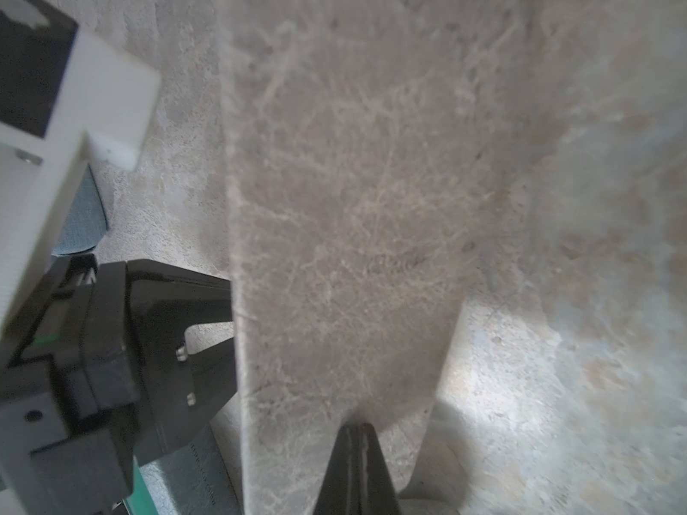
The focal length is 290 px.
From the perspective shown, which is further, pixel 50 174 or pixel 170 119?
pixel 170 119

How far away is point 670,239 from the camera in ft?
0.27

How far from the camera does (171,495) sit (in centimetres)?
20.8

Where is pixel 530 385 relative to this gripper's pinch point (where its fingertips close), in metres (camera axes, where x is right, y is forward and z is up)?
(0.071, 0.019, 0.005)

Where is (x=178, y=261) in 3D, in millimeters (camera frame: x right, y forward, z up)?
(-137, 248, -3)

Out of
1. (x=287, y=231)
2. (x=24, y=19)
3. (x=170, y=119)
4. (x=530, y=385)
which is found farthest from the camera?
(x=170, y=119)

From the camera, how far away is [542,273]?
102 mm

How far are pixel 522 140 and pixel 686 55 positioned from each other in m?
0.04

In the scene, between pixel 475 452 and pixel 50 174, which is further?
pixel 475 452

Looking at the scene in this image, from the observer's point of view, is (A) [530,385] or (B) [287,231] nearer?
(B) [287,231]

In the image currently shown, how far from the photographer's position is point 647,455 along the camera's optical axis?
0.10 meters

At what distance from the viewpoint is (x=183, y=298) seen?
5.29 inches

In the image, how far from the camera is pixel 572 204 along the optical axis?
94 millimetres

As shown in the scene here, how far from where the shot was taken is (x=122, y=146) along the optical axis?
0.10 m

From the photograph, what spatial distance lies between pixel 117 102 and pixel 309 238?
0.08m

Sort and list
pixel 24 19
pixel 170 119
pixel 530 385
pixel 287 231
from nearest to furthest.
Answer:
pixel 287 231
pixel 24 19
pixel 530 385
pixel 170 119

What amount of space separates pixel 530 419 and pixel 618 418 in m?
0.03

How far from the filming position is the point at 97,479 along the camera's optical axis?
3.91 inches

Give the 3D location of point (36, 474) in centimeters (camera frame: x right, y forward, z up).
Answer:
(-9.6, 9.3, -6.4)

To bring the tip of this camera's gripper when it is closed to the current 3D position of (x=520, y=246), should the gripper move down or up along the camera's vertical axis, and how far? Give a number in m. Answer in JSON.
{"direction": "up", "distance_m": 0.058}

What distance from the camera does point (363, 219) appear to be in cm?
7.0

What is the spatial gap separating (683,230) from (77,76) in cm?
18.7

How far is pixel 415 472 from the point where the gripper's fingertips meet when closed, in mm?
90

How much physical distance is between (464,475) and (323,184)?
0.15m

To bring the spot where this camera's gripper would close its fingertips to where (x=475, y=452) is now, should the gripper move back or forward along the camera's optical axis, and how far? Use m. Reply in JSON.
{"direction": "forward", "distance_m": 0.039}

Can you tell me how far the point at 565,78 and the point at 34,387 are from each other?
7.20 inches

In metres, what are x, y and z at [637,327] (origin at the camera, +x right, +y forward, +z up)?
(0.097, 0.090, -0.022)
